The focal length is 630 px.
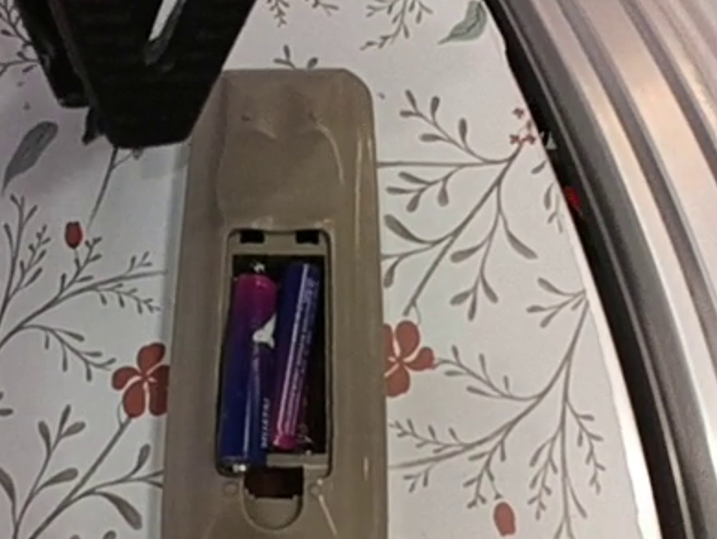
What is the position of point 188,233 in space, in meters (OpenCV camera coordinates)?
(-0.040, -0.008, 0.143)

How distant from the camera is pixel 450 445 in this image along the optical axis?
0.15 m

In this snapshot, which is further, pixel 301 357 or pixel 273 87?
pixel 273 87

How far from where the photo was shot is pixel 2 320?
150 millimetres

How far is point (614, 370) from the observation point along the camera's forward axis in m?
0.16

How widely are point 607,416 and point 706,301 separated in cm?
5.2

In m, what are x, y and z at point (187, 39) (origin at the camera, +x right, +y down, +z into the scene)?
(-0.027, -0.038, 0.095)

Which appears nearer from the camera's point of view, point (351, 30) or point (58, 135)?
point (58, 135)

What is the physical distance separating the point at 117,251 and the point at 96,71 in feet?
0.26

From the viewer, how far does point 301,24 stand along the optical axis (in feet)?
0.65

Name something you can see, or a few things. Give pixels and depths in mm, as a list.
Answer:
- aluminium rail (657, 211): 182 mm
- remote control (284, 159): 152 mm

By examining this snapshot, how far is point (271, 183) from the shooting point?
0.488 feet

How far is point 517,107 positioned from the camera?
19.3 centimetres

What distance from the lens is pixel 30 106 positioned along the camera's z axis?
0.18 meters

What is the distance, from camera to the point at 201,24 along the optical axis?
0.311 feet

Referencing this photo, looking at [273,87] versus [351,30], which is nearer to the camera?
[273,87]

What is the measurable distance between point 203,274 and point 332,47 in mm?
96

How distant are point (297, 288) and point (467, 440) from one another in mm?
57
